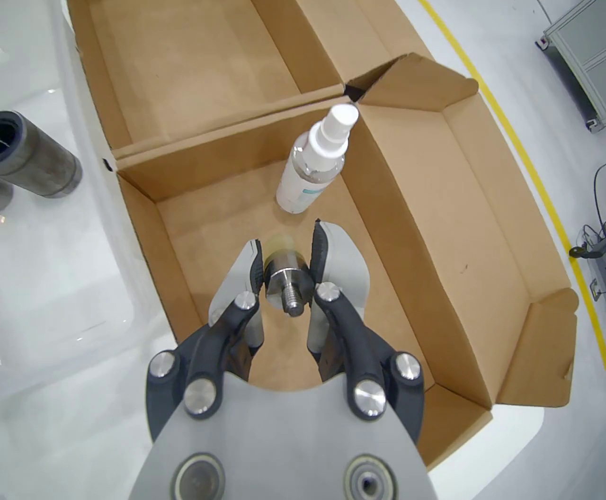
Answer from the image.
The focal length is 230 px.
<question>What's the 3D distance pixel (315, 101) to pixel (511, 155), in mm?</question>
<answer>approximately 311 mm</answer>
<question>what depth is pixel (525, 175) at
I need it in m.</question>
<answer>approximately 1.224 m</answer>
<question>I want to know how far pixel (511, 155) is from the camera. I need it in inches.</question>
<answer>approximately 11.8 in</answer>
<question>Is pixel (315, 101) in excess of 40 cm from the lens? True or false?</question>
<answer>false</answer>
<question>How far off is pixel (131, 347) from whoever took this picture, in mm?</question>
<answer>approximately 210 mm</answer>
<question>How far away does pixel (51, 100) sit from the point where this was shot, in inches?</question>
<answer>approximately 9.0 in</answer>
